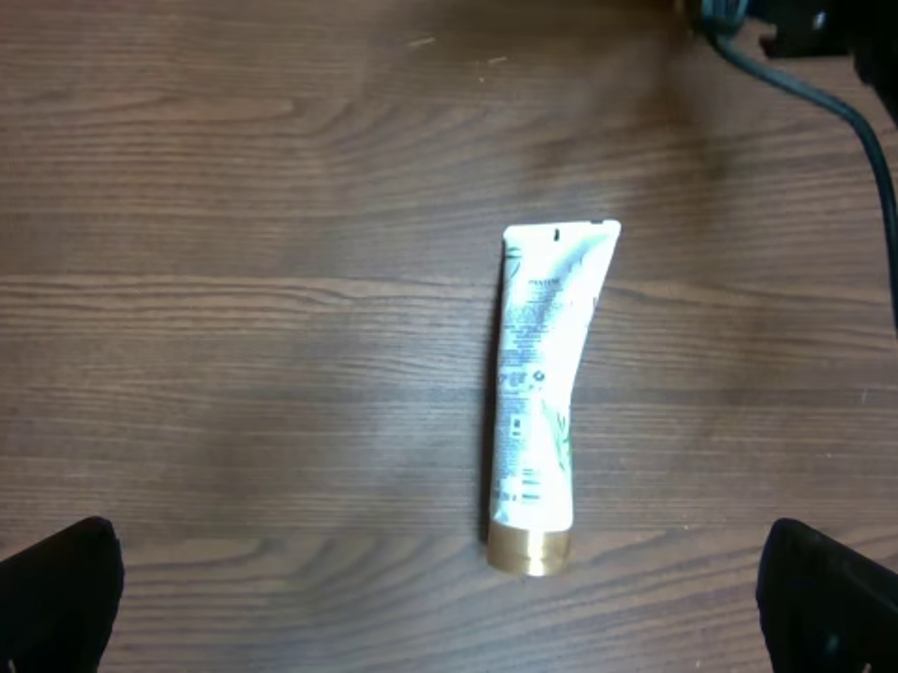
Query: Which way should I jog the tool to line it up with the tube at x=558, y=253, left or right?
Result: right
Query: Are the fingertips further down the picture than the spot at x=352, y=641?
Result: no
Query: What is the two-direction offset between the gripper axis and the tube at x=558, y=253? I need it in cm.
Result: 8.0 to the right, then 4.5 down
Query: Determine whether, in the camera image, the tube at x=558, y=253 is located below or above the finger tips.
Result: above
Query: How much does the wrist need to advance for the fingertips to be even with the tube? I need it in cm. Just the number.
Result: 28.8
